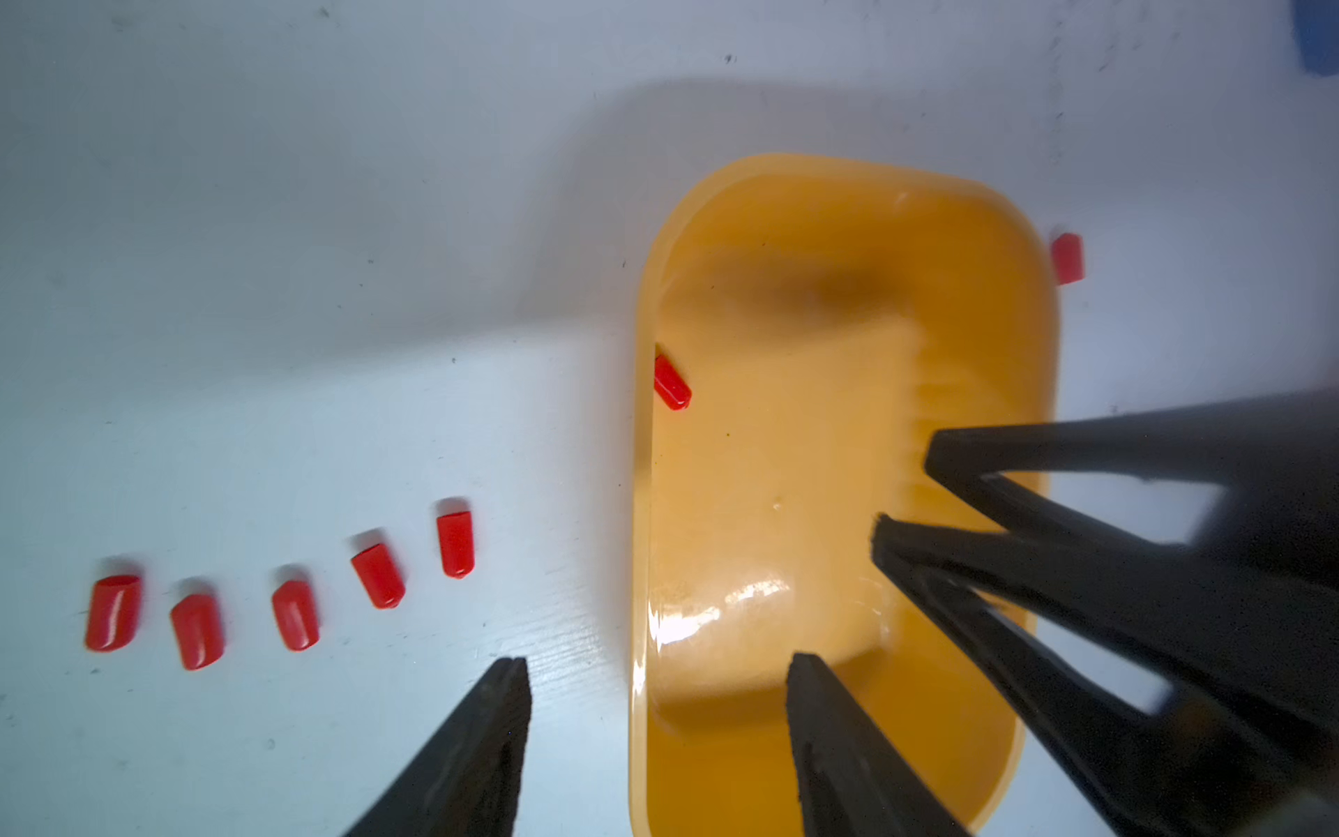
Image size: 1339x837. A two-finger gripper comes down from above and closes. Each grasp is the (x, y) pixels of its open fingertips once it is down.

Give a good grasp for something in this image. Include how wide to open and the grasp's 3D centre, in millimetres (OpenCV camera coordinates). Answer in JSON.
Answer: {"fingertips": [[431, 465], [484, 612]], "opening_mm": 62, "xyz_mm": [-84, 49, 193]}

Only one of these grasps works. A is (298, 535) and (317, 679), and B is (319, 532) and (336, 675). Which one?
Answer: A

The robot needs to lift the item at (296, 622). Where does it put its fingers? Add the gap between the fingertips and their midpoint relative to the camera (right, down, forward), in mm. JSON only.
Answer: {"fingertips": [[252, 619], [349, 600]], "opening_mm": 33, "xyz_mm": [-140, 71, 181]}

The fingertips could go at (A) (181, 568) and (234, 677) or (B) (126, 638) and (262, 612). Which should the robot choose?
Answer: A

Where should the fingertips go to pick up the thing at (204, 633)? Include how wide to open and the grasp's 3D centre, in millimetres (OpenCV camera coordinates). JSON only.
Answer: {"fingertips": [[186, 571], [224, 675]], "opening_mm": 40, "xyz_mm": [-170, 74, 174]}

